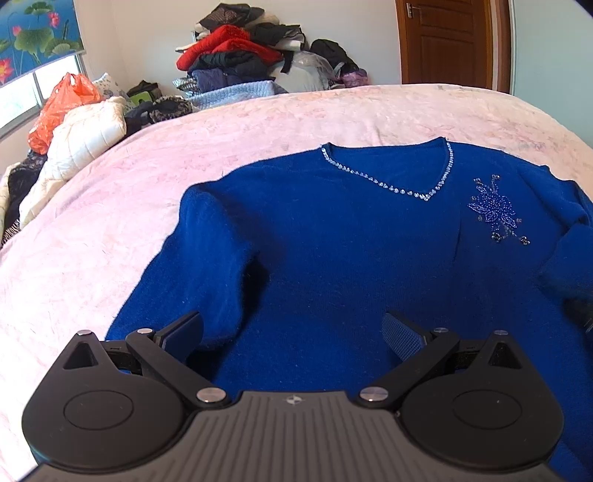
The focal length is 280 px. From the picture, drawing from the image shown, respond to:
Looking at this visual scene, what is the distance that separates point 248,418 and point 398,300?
14.0 cm

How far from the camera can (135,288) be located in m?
0.22

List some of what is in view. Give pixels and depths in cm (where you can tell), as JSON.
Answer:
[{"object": "beaded flower", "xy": [495, 211], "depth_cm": 21.0}, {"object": "orange plastic bag", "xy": [59, 108]}, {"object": "brown door", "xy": [445, 41], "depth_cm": 156.9}, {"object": "white quilted jacket", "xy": [85, 141], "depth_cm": 57.8}, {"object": "royal-blue V-neck sweater", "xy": [334, 241], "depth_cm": 21.7}, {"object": "pink bedspread", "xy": [259, 122], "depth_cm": 48.4}]

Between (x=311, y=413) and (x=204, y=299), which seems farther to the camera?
(x=204, y=299)

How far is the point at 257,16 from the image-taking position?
1.49 m

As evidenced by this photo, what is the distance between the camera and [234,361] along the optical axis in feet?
0.52

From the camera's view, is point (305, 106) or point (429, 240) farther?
point (305, 106)

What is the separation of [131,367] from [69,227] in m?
0.41

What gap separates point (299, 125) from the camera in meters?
0.44

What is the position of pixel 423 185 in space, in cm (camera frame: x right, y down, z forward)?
(13.5, -6.0, 25.6)

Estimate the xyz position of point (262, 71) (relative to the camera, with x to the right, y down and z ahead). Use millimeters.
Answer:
(-183, -1099, 1505)

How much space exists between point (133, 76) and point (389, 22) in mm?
2501

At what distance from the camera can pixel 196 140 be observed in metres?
0.48

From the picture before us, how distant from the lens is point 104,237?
0.29m

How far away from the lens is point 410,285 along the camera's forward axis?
0.17 meters

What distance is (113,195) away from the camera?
379mm

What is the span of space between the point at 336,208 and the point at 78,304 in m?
0.28

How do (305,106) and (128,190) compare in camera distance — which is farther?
(305,106)
